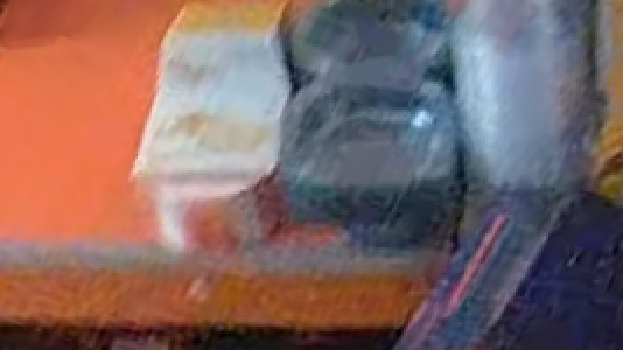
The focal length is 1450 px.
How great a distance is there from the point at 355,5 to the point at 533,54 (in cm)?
24.1

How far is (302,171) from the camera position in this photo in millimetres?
1091

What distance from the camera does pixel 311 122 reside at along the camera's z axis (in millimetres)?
1111

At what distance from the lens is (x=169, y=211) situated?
1106 millimetres

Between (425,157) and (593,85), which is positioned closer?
(593,85)

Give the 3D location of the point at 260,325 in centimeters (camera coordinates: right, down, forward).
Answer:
(-4.0, 11.8, 114.8)

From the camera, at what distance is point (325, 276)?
111.4cm

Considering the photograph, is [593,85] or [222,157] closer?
[593,85]

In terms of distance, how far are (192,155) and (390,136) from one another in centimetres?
15.0

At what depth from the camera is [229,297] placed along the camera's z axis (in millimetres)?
1122

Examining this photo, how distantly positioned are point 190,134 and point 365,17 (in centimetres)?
16.6

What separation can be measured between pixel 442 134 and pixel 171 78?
0.709 feet

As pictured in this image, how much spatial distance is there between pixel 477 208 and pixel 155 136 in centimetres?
25.3

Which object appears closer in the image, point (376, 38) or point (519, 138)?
point (519, 138)

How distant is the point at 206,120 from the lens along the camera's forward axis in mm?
1112

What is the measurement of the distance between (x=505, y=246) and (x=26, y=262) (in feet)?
1.159

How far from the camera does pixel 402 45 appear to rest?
1.129 m

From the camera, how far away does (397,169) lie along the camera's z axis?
1071mm

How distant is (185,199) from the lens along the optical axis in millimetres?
1100

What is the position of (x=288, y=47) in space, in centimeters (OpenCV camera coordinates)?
(-1.8, -9.8, 112.7)

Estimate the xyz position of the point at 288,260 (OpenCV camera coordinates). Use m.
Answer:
(-0.017, 0.065, 1.107)
